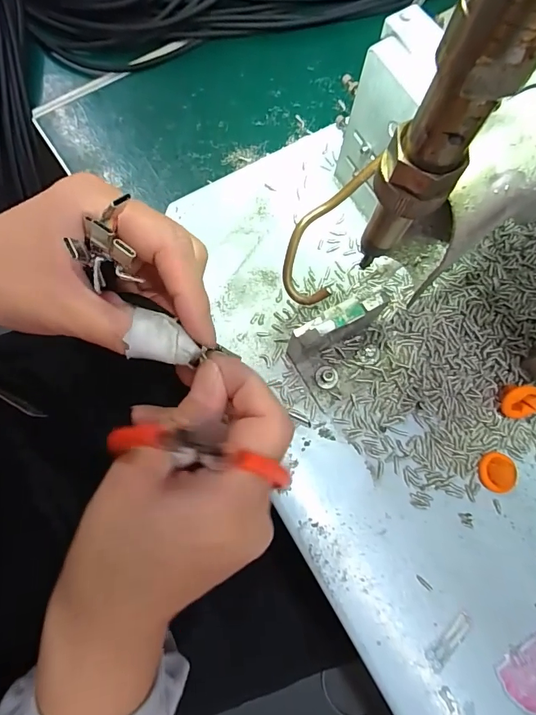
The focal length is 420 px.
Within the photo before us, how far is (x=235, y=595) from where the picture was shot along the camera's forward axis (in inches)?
16.17

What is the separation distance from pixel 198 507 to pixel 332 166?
221 millimetres

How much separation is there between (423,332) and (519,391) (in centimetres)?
5.7

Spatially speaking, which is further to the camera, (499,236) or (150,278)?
(499,236)

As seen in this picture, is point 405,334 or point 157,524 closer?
point 157,524

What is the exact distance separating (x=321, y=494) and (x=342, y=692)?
0.86 metres

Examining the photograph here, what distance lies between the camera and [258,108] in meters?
0.29

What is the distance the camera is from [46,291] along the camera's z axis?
15.9 cm

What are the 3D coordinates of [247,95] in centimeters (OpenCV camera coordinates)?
(-1.4, -18.3, 29.3)

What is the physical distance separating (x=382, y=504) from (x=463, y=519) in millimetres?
42

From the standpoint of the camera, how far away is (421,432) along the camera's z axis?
8.92 inches

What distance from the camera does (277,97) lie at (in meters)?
0.29

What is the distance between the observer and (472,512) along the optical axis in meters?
0.22

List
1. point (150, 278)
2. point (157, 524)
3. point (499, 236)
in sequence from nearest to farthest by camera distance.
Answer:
point (157, 524)
point (150, 278)
point (499, 236)

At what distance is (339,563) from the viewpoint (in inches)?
8.25

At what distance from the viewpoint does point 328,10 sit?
1.005 ft

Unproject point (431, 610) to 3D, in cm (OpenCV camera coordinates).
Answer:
(8.0, 12.3, 20.7)

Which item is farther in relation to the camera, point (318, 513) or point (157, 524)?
point (318, 513)

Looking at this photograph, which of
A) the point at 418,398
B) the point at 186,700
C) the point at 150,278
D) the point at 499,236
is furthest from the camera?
the point at 186,700

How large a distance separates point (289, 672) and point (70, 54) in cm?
54.8

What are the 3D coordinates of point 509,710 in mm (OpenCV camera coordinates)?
(113, 164, 197)

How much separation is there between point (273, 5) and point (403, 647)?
40.6cm

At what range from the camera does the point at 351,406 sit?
228 mm
